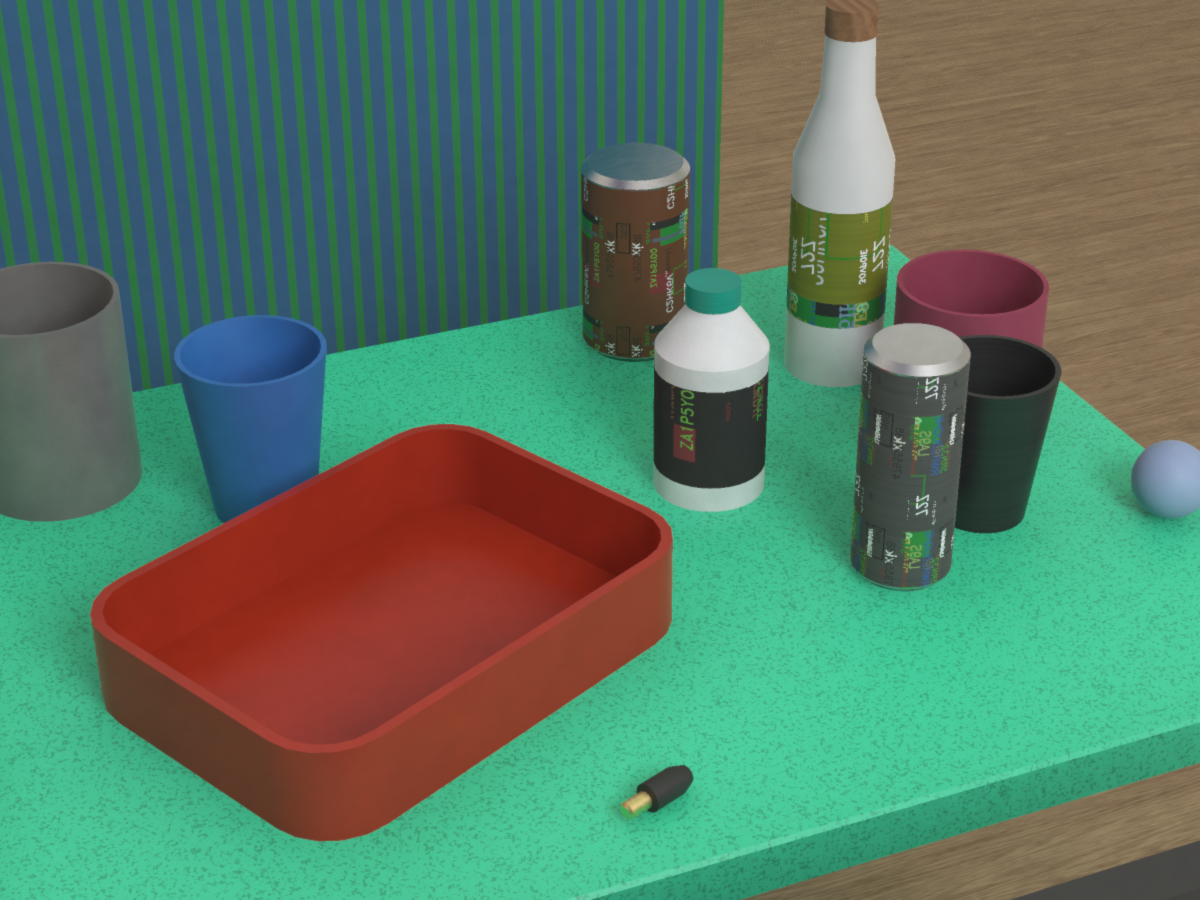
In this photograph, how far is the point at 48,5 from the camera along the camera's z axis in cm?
149.3

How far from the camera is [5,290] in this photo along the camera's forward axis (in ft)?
3.990

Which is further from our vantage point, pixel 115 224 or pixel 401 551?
pixel 115 224

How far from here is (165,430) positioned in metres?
1.285

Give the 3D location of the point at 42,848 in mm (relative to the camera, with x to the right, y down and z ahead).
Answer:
(-248, 177, 968)

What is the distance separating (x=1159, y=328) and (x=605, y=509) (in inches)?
75.06

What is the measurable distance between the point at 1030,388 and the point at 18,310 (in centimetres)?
56.4

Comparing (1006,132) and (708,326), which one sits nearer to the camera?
(708,326)

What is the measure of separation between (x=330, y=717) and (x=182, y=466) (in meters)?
0.262

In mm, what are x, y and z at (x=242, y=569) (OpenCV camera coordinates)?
(-183, 61, 1118)

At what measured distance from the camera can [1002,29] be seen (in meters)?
3.859

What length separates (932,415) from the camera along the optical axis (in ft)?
3.541

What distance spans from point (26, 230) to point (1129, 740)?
2.950 feet

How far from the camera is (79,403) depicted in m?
1.172

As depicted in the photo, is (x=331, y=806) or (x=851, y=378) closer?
(x=331, y=806)

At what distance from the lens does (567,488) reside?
114.5 cm

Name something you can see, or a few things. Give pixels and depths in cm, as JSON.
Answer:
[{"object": "cup", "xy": [254, 419], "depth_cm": 114.3}]

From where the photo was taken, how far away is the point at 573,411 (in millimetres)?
1302
